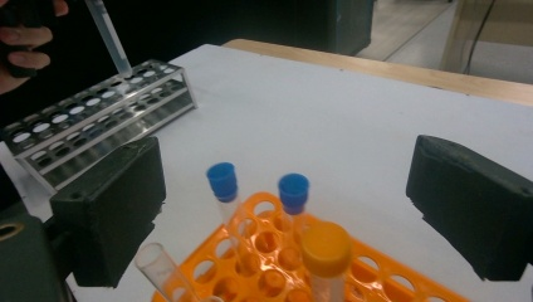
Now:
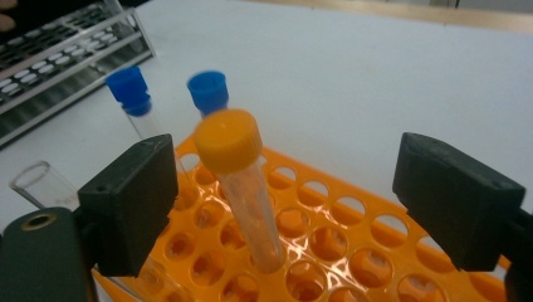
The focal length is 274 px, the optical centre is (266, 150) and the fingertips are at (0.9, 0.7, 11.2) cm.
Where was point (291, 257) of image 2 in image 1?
out of view
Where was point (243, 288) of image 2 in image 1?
out of view
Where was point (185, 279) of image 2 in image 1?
out of view
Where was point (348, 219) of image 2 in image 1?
[400, 297]
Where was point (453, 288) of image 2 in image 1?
out of view
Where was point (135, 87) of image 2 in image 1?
[229, 182]
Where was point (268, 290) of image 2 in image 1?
out of view
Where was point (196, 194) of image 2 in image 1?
[258, 262]
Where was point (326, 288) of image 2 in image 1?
out of view
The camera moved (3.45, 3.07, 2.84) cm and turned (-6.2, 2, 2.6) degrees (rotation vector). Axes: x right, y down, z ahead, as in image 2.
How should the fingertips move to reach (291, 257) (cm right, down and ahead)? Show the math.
Match in image 1: out of view, so can't triangulate
Depth: about 14.0 cm
Right of the camera = (x - centre x) * depth / focal length = (291 - 266) * 14.0 / 274 = 1.3 cm
Down from the camera = (y - centre y) * depth / focal length = (257 - 150) * 14.0 / 274 = 5.5 cm
From the fingertips = (right, down, depth) - fingertips = (1.3, 5.5, 14.0) - (0.9, 0.7, 11.2) = (0.4, 4.8, 2.8) cm
Would the fingertips close on that exact spot? no
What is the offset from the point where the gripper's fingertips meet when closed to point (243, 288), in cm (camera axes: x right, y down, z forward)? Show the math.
Match in image 1: out of view, so can't triangulate
Depth: about 13.7 cm
Right of the camera = (x - centre x) * depth / focal length = (243 - 266) * 13.7 / 274 = -1.1 cm
Down from the camera = (y - centre y) * depth / focal length = (288 - 150) * 13.7 / 274 = 6.9 cm
From the fingertips = (right, down, depth) - fingertips = (-1.1, 6.9, 13.7) - (0.9, 0.7, 11.2) = (-2.0, 6.2, 2.5) cm
Would the fingertips close on that exact spot? no
